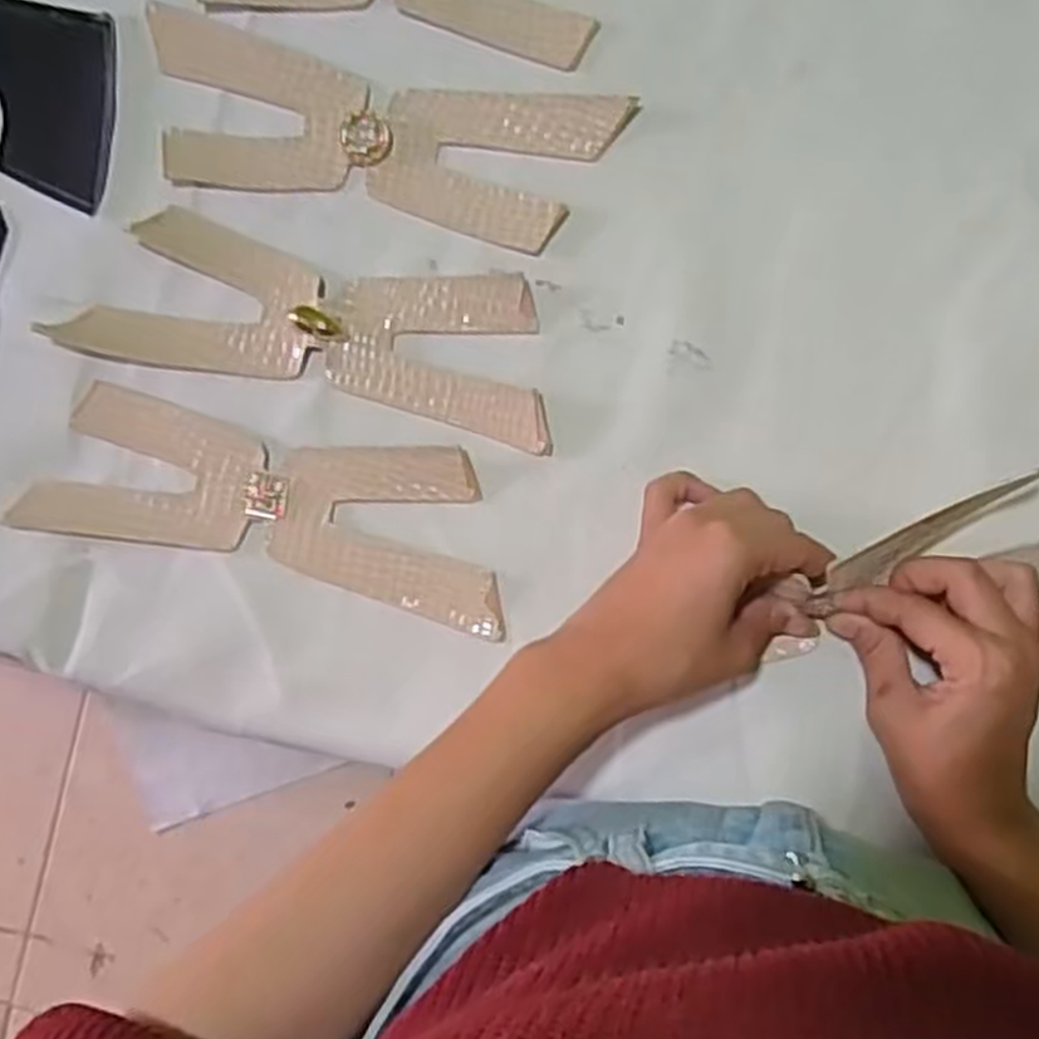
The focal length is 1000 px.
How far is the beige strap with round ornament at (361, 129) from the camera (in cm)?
47.6
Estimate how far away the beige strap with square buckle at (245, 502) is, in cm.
47.1
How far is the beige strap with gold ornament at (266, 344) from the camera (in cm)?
47.2
